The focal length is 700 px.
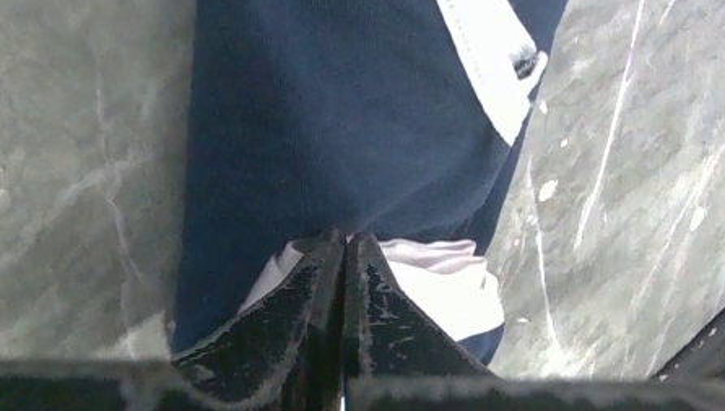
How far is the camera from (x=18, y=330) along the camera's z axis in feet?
0.431

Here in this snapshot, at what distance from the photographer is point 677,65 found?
231mm

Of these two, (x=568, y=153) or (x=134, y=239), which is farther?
(x=568, y=153)

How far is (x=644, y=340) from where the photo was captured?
0.297 meters

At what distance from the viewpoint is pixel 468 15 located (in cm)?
14.2

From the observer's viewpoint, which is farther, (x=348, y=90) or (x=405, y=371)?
(x=348, y=90)

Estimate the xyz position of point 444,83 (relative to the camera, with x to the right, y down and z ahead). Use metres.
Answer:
(0.018, -0.027, 0.152)

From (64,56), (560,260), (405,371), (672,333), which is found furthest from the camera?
(672,333)

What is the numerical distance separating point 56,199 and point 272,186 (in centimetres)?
4.1

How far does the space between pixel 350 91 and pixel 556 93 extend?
0.080m

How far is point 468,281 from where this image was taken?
0.179m

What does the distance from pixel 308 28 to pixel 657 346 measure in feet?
0.790

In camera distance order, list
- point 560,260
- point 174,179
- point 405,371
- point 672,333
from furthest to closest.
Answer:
1. point 672,333
2. point 560,260
3. point 174,179
4. point 405,371

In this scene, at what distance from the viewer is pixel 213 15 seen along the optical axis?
0.417ft

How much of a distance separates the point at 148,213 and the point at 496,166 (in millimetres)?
84

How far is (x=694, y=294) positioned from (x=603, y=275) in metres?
0.083

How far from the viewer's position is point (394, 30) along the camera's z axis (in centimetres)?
14.2

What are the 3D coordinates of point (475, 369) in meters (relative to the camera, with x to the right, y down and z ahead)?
(0.013, 0.018, 0.079)

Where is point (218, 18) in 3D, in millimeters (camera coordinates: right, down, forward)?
(-26, -34, 127)

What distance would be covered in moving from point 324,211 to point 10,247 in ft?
0.200

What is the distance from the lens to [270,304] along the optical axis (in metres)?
0.101

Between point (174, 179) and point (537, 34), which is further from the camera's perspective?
point (537, 34)

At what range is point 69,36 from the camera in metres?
0.116
